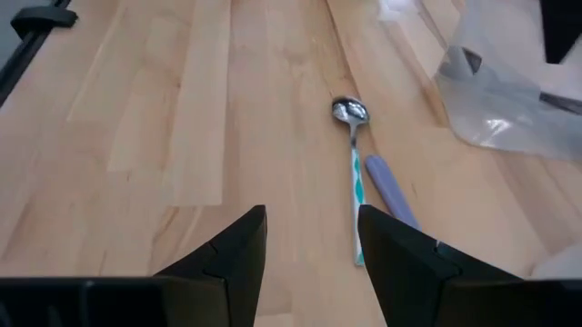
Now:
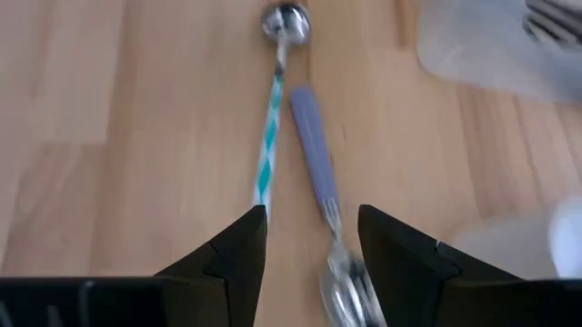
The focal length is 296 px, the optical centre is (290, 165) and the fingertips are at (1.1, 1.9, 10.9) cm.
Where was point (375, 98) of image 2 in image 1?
[430, 163]
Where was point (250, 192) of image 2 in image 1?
[352, 245]
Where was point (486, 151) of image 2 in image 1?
[533, 200]
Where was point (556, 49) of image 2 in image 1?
[568, 117]
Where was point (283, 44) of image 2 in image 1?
[353, 125]
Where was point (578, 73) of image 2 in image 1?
out of view
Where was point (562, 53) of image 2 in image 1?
[574, 119]
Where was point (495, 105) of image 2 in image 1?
[527, 165]
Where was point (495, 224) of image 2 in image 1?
[562, 259]
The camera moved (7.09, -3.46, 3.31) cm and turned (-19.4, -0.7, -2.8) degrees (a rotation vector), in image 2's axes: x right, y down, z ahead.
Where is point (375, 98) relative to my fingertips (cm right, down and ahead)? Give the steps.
Match in image 1: (430, 163)
Lens distortion: small
Corrected for the turn = (430, 163) rotated by (19.4, 0.7, 2.8) degrees = (445, 66)
Shift in x = 445 − 375 = 70 px
Pixels from centre = 445 − 290 = 155 px
Depth = (focal length × move right − pixels from centre × move ahead) / shift = (296 × 7.09 − 155 × 3.31) / 70 = (2098.64 − 513.05) / 70 = 1585.59 / 70 = 22.7 cm
Right of the camera = (x − centre x) × depth / focal length = (375 − 290) × 22.7 / 296 = 6.5 cm
Down from the camera = (y − centre y) × depth / focal length = (98 − 165) × 22.7 / 296 = -5.1 cm
From the fingertips = (right, down, depth) − fingertips = (6.5, -5.1, 22.7) − (1.1, 1.9, 10.9) = (5.4, -7.0, 11.8) cm
Would the fingertips close on that exact spot? no
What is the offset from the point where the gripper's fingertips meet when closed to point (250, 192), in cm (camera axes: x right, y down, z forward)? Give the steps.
Match in image 1: (352, 245)
Lens distortion: small
Corrected for the turn = (352, 245) rotated by (19.4, 0.7, 2.8) degrees = (352, 146)
Shift in x = 352 − 250 = 102 px
Pixels from centre = 352 − 290 = 62 px
Depth = (focal length × move right − pixels from centre × move ahead) / shift = (296 × 7.09 − 62 × 3.31) / 102 = (2098.64 − 205.22) / 102 = 1893.42 / 102 = 18.6 cm
Right of the camera = (x − centre x) × depth / focal length = (250 − 290) × 18.6 / 296 = -2.5 cm
Down from the camera = (y − centre y) × depth / focal length = (192 − 165) × 18.6 / 296 = 1.7 cm
From the fingertips = (right, down, depth) − fingertips = (-2.5, 1.7, 18.6) − (1.1, 1.9, 10.9) = (-3.6, -0.2, 7.7) cm
Would the fingertips close on that exact spot? no
